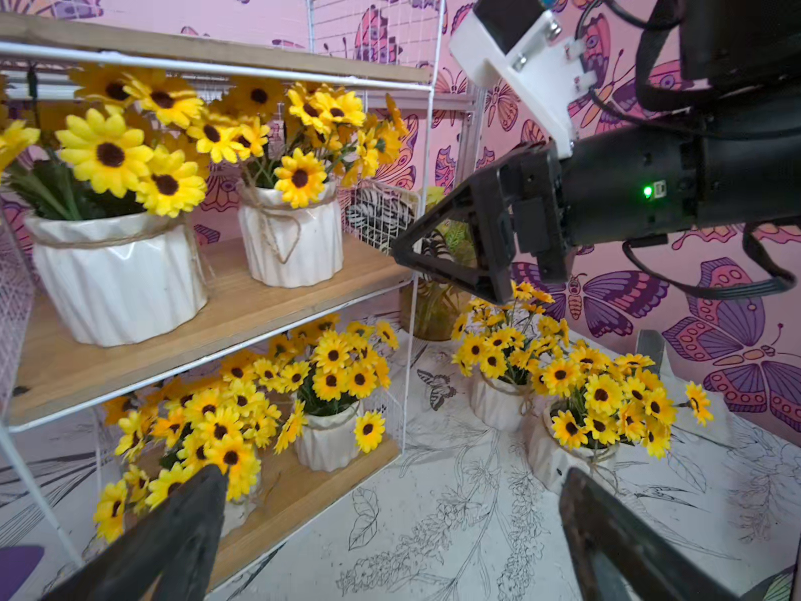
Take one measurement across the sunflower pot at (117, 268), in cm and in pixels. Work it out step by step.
Physical size ≈ 7.9 cm
Opposite edges: (115, 217), (118, 345)
Size in pixels = √((118 - 115)² + (345 - 217)²) = 128 px
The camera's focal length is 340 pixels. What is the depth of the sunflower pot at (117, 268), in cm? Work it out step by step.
Depth = focal length · physical size / size in pixels = 340 · 7.9 / 128 = 21.0 cm
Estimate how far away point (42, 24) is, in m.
0.139
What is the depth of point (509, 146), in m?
0.788
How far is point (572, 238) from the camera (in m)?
0.189
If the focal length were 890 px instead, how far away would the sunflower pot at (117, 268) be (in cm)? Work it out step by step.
Depth = focal length · physical size / size in pixels = 890 · 7.9 / 128 = 54.9 cm
